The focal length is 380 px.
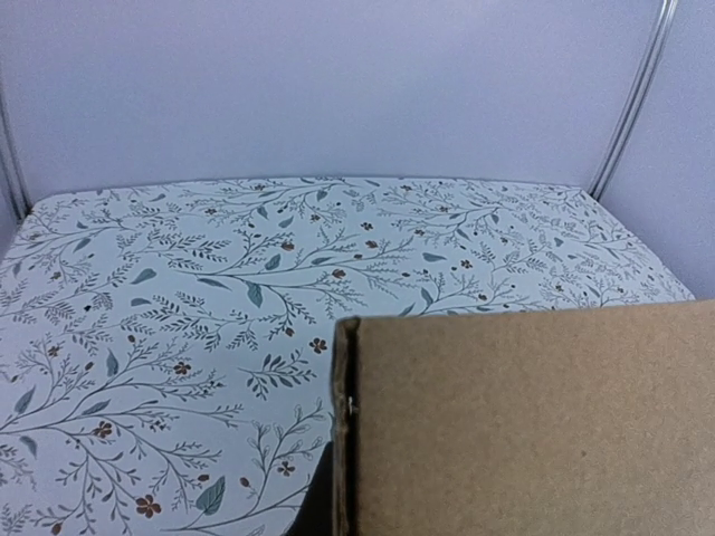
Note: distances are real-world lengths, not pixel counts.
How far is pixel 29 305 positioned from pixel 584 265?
0.762 m

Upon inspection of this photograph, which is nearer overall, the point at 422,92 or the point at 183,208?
the point at 183,208

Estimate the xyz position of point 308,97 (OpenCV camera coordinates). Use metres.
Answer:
(-0.066, -0.241, 0.520)

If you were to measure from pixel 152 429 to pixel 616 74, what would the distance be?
3.190ft

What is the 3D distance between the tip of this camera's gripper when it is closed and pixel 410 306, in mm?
324

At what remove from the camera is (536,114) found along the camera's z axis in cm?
64.2

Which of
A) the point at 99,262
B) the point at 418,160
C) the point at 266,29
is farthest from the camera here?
the point at 418,160

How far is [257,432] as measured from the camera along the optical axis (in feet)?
0.900

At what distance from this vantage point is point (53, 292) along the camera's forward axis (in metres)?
0.333

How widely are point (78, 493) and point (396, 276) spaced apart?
38.9 cm

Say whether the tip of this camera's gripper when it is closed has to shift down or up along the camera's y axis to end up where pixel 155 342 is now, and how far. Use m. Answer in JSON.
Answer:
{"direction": "down", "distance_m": 0.022}

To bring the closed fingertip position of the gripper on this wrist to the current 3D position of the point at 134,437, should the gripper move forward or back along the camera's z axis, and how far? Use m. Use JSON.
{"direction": "forward", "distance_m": 0.154}

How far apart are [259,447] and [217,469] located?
38 millimetres

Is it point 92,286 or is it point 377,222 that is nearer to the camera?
point 92,286

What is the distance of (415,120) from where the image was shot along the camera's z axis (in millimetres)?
590

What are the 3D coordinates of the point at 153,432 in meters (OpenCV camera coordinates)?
(-0.159, 0.135, 0.254)

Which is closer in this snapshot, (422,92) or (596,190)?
(422,92)

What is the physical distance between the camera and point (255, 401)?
0.971 feet

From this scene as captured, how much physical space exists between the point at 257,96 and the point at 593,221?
667mm

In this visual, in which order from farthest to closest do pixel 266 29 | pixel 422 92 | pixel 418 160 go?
1. pixel 418 160
2. pixel 422 92
3. pixel 266 29

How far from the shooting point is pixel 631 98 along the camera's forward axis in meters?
0.658

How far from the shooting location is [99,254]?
1.287 ft

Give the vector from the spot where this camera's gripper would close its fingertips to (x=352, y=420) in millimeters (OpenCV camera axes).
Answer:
(-1, -30, -42)

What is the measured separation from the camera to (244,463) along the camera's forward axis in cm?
25.2

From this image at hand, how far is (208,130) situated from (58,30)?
27.3 centimetres

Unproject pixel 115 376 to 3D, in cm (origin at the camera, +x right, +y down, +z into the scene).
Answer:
(-21.1, 10.1, 28.2)

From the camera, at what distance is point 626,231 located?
2.204ft
